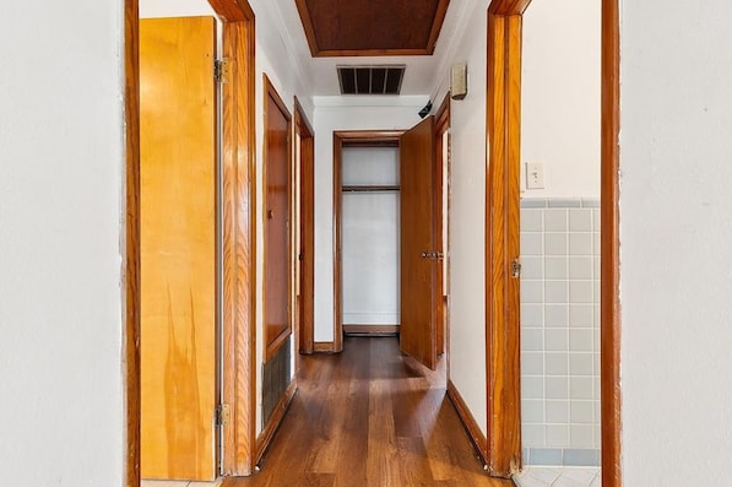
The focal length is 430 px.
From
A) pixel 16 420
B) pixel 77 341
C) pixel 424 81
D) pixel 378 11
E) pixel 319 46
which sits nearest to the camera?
pixel 16 420

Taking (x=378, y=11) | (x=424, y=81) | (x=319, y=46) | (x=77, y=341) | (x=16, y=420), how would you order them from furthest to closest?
(x=424, y=81), (x=319, y=46), (x=378, y=11), (x=77, y=341), (x=16, y=420)

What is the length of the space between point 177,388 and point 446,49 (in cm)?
253

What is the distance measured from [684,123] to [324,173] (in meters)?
3.32

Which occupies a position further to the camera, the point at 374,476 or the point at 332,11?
the point at 332,11

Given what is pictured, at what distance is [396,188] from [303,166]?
126cm

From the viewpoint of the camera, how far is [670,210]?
0.80 meters

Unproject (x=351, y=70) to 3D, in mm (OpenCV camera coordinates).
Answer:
(-117, -1362, 3365)

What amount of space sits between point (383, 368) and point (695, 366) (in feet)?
9.27

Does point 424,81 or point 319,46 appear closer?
point 319,46

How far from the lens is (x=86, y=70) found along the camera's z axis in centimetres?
82

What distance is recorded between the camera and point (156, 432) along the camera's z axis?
1778mm

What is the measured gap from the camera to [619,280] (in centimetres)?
96

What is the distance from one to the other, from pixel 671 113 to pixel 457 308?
6.36ft

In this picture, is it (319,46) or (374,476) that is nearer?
(374,476)

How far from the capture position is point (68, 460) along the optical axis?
774 millimetres

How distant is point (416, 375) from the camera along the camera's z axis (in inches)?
128

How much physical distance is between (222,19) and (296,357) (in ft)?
6.92

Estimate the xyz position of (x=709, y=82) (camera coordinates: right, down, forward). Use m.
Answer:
(0.56, -0.26, 0.71)

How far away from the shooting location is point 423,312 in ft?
11.3

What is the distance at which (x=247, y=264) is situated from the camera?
6.05 ft

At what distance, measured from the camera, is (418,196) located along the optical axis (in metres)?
3.58

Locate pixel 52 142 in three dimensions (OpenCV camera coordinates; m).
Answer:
(-0.55, -0.18, 0.73)
